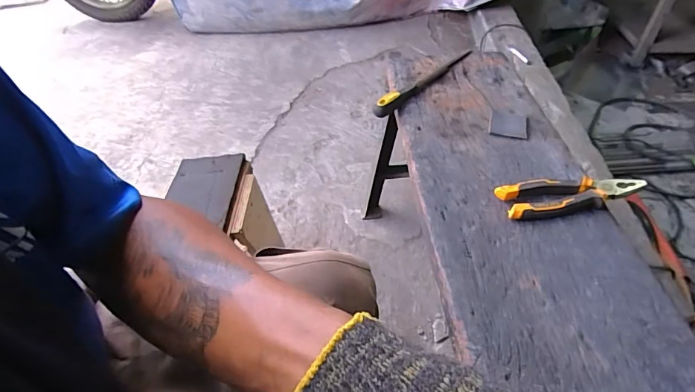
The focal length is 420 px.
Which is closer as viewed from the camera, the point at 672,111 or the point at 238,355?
the point at 238,355

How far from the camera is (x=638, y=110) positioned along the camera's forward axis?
1841 millimetres

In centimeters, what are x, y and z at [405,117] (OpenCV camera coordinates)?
(10.1, -13.6, 73.4)

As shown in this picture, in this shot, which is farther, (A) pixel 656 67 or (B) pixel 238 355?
(A) pixel 656 67

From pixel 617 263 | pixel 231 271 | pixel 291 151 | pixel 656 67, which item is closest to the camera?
pixel 231 271

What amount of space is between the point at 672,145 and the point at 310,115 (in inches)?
56.04

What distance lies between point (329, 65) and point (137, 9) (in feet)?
3.399

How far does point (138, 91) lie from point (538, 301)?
1610mm

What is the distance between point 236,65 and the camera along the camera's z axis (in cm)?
171.7

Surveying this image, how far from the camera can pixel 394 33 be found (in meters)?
1.901

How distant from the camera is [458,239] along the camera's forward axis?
21.55 inches

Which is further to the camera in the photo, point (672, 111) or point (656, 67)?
point (656, 67)

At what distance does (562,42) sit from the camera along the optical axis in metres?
2.076

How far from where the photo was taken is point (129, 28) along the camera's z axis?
200.2 centimetres

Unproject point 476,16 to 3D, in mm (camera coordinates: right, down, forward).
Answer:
(531, -736, 1738)

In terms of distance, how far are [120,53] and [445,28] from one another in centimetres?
141.7

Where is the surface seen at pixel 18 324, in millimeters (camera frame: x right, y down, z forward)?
(-155, 61, 199)

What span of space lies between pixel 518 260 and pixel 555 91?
978 millimetres

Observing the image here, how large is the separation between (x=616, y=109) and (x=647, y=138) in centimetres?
21.9

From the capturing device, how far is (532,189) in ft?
1.911

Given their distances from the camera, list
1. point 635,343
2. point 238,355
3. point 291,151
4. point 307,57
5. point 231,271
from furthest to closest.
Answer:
point 307,57 > point 291,151 > point 635,343 > point 231,271 > point 238,355

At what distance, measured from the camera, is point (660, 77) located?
1982 millimetres

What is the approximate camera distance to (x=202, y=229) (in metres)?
0.285
